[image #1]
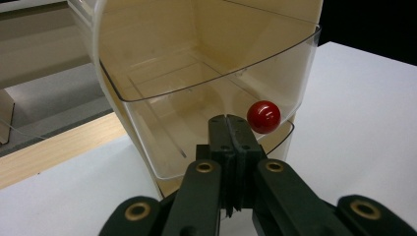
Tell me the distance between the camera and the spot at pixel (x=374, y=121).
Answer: 11.8 inches
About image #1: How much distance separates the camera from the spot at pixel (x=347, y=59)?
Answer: 17.5 inches
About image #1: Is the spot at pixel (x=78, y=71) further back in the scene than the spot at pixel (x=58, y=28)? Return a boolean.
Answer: True
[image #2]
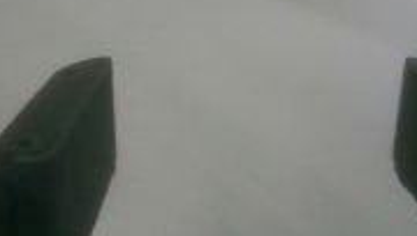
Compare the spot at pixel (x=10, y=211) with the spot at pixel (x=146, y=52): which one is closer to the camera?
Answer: The spot at pixel (x=10, y=211)
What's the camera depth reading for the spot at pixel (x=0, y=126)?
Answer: 7.5 inches
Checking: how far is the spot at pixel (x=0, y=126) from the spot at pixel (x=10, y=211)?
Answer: 5.1 inches
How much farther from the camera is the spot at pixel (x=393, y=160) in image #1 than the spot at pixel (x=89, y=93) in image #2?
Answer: 6.4 inches
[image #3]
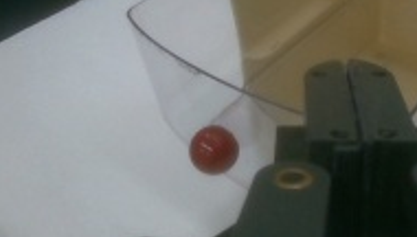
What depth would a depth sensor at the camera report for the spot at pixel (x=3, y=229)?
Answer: 13.5 inches
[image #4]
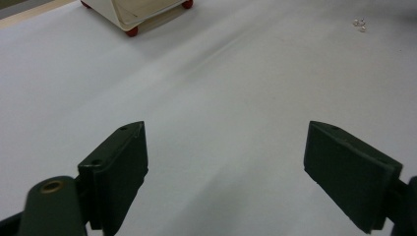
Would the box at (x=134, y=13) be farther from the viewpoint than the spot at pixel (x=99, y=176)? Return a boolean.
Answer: True
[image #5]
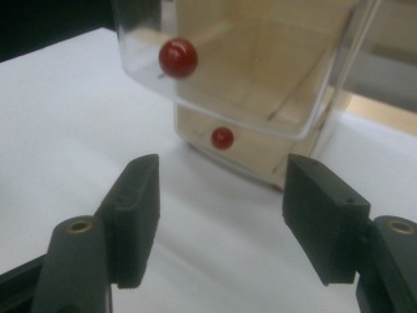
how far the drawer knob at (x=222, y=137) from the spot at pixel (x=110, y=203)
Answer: 5.7 inches
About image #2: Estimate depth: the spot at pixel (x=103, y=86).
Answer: 3.6 inches
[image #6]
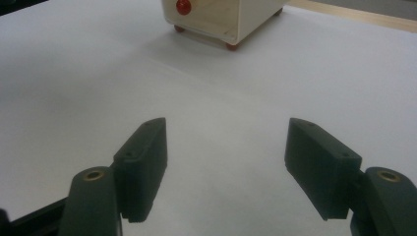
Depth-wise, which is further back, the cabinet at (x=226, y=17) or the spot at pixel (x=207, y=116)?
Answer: The cabinet at (x=226, y=17)
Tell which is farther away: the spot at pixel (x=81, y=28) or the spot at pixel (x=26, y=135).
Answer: The spot at pixel (x=81, y=28)
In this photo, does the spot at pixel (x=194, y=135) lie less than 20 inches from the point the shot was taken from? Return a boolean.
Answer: True
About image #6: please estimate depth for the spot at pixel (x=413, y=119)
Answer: 7.6 inches
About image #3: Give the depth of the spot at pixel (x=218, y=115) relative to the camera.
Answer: 6.7 inches
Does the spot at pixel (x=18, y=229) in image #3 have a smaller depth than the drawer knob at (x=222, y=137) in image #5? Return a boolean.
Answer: False
